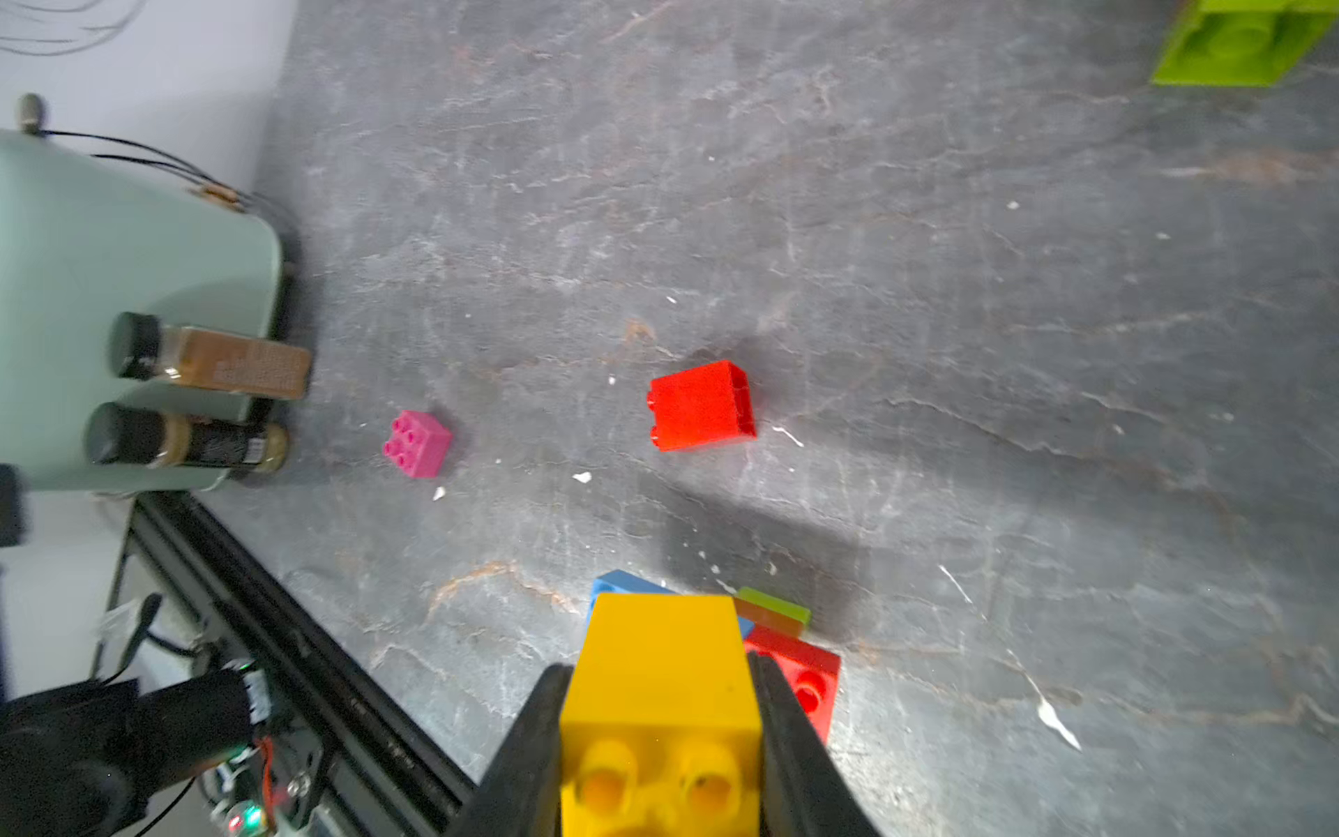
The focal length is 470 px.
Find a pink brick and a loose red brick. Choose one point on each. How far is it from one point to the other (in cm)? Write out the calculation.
Pink brick: pixel (418, 443), depth ≈ 30.0 cm
Loose red brick: pixel (702, 406), depth ≈ 20.5 cm
Offset across the image ≈ 17.4 cm
Depth offset = 30.0 - 20.5 = 9.5 cm
Distance = √(offset across the image² + depth offset²) = √(17.4² + 9.5²) = 19.8 cm
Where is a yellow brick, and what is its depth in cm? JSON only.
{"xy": [659, 714], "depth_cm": 7.3}
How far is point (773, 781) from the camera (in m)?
0.068
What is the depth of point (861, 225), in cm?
21.2
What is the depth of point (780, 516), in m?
0.218
